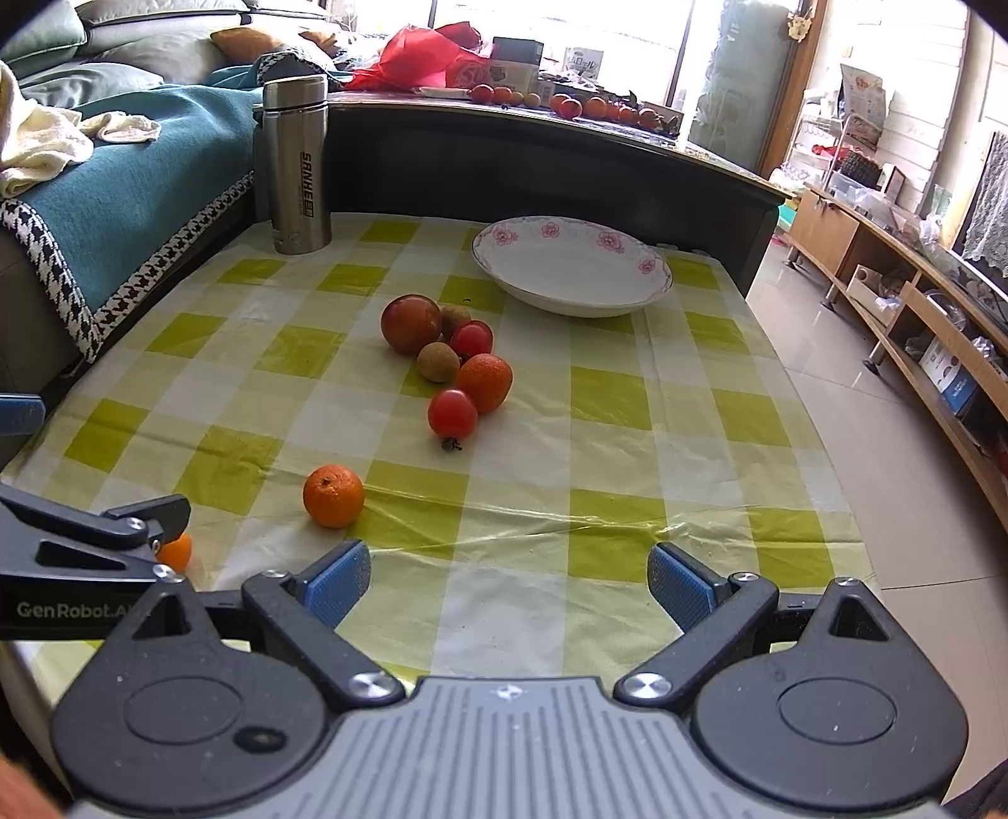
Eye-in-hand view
The real-world width of the red tomato at (453,413) is close to 2.9 centimeters.
Seen from the camera, the flowered plate lies at a depth of 43.5 centimeters.
